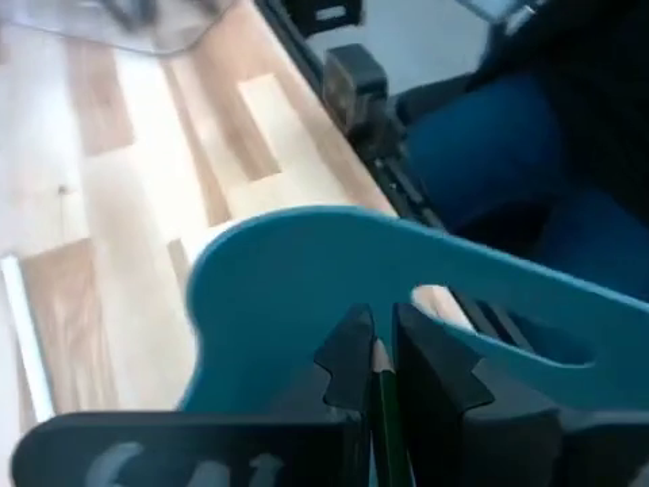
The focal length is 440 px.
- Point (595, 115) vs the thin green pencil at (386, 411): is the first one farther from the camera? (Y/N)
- Y
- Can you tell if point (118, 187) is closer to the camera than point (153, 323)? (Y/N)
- N
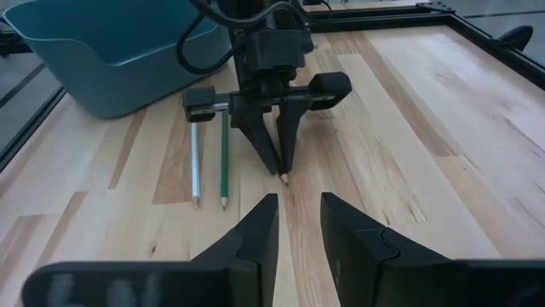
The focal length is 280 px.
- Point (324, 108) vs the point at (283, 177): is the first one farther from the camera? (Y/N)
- Y
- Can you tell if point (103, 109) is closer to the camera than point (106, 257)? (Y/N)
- N
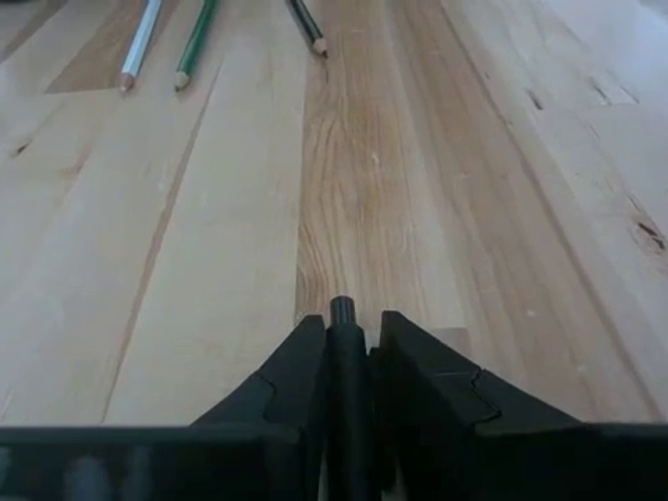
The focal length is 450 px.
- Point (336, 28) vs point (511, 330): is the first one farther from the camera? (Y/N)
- Y
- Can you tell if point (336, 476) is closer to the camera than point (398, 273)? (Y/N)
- Y
